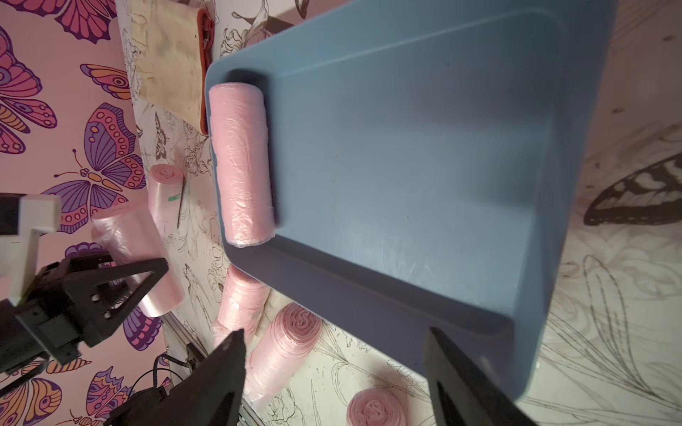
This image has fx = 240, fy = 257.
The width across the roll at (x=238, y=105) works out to 47 millimetres.
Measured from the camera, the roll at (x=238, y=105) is 208 millimetres away.
